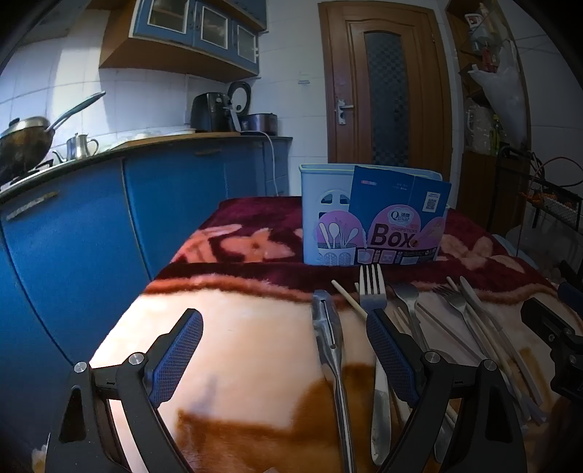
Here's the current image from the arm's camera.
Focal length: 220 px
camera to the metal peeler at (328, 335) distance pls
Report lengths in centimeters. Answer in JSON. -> {"value_cm": 15.4}
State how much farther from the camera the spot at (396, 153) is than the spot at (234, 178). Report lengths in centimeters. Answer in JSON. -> {"value_cm": 28.2}
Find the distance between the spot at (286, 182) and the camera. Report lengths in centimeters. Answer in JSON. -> {"value_cm": 156.3}
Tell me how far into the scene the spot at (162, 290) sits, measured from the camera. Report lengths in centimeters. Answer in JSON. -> {"value_cm": 21.9}
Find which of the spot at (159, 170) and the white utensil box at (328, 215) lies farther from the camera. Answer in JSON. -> {"value": "spot at (159, 170)"}
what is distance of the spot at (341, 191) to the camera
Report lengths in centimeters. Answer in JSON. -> {"value_cm": 21.8}
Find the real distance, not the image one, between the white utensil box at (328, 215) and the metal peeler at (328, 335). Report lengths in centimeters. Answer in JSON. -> {"value_cm": 12.4}
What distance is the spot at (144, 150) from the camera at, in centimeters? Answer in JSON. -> {"value_cm": 50.4}
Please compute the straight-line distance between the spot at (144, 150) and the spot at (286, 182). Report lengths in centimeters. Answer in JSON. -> {"value_cm": 115.0}
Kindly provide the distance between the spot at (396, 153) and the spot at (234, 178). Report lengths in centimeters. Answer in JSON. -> {"value_cm": 103.5}
